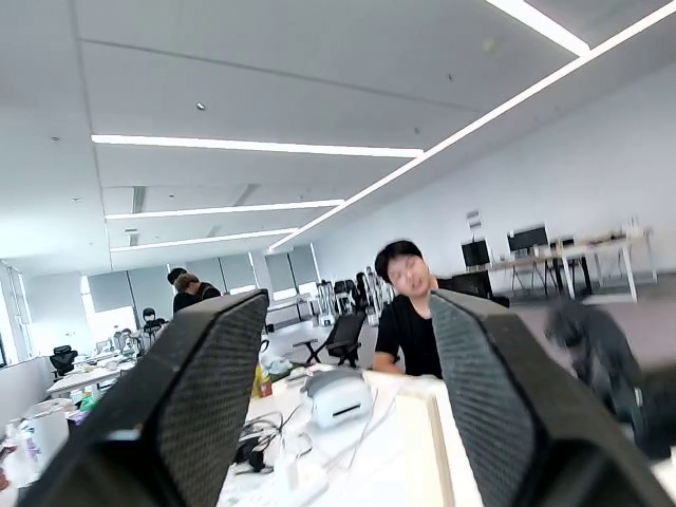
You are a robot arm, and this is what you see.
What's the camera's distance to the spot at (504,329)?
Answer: 2.6 inches
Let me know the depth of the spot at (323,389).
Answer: 31.7 inches
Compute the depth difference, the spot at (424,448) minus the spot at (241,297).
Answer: 7.5 inches
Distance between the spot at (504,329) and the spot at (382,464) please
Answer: 24.2 inches
